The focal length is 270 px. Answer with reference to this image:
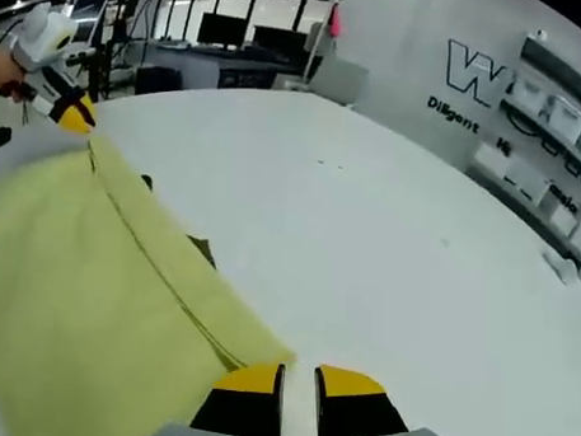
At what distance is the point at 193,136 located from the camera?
391 millimetres

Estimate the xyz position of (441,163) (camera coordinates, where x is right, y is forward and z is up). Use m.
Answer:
(0.484, 0.756, 0.185)

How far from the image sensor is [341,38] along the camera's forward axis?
2.12 meters

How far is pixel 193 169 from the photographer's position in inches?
12.21

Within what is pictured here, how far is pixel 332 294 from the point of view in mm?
210

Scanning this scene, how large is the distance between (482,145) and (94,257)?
6.765 feet

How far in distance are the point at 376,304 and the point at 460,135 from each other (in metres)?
2.45

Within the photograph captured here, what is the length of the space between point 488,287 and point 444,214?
6.72 inches

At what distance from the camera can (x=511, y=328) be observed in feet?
0.75

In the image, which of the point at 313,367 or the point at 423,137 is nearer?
the point at 313,367

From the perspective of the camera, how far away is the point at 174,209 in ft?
0.80

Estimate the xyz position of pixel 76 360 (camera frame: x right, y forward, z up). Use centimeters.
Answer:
(-13.0, 10.6, -8.2)

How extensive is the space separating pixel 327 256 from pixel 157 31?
6.62m

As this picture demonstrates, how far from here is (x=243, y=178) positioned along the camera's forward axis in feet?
1.05

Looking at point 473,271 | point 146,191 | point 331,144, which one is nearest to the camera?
point 146,191

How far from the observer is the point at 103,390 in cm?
9.9

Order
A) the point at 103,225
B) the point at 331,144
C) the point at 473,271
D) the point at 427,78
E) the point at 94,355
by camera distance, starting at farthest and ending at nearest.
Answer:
the point at 427,78
the point at 331,144
the point at 473,271
the point at 103,225
the point at 94,355

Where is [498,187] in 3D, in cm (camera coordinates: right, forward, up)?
(177.5, 178.1, 30.6)

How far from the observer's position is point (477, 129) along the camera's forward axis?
1876mm

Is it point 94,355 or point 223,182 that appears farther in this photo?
point 223,182

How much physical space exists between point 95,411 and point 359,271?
0.24m

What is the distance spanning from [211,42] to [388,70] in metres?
1.81

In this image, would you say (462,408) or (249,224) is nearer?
(462,408)
